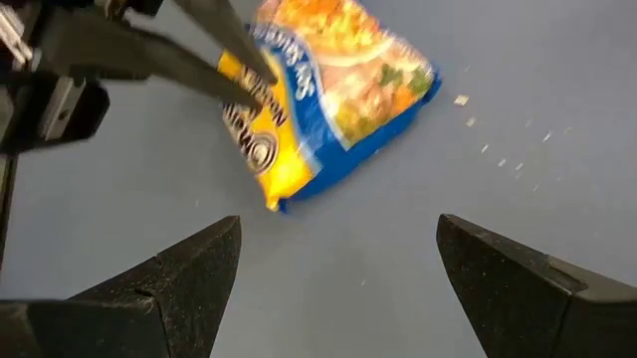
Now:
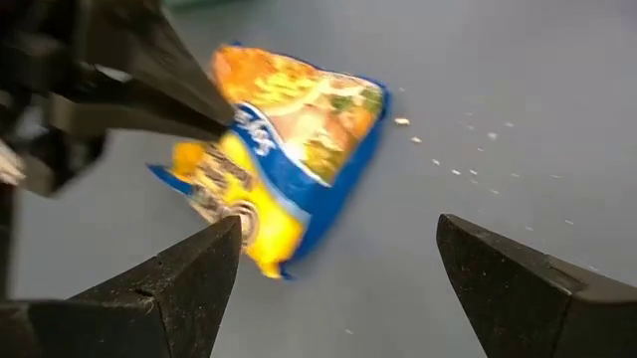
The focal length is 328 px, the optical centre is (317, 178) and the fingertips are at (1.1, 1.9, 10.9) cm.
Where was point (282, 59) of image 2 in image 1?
[353, 5]
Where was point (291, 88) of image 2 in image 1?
[349, 39]
